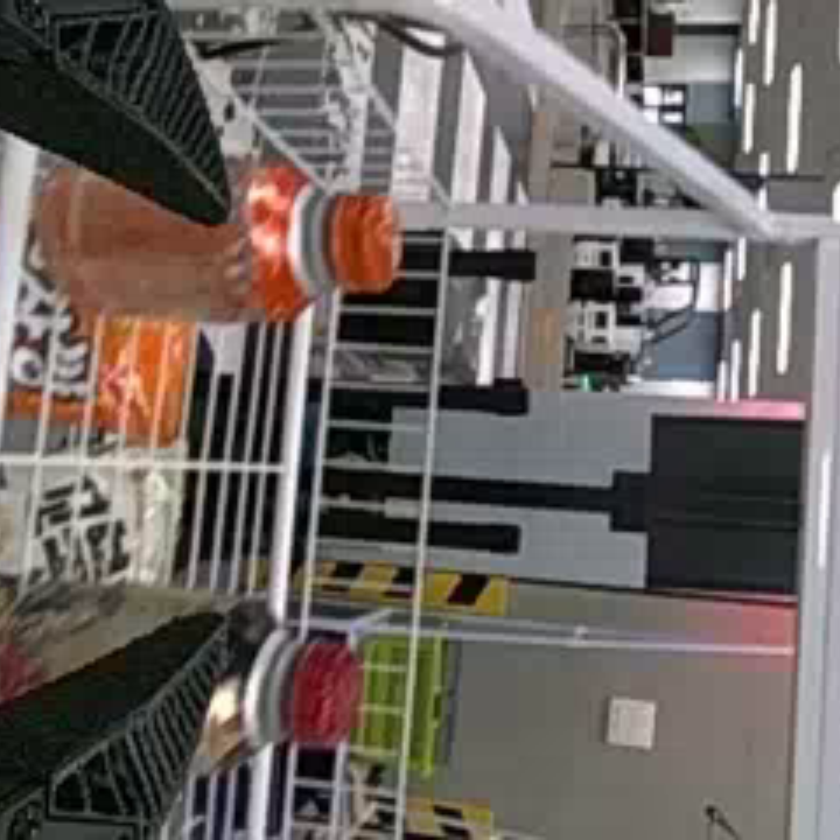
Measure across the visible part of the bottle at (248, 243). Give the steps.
Actual size ≈ 13.7 cm
Endpoints: (40, 243), (400, 243)
Size in the image = 400 - 40 = 360 px
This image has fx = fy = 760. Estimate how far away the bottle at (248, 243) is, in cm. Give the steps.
Distance = focal length · actual size / size in the image = 760 · 13.7 / 360 = 28.9 cm
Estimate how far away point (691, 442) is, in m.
1.47
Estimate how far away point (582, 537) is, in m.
2.09
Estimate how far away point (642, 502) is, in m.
1.36
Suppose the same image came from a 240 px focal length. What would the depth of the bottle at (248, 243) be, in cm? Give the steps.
Distance = focal length · actual size / size in the image = 240 · 13.7 / 360 = 9.1 cm
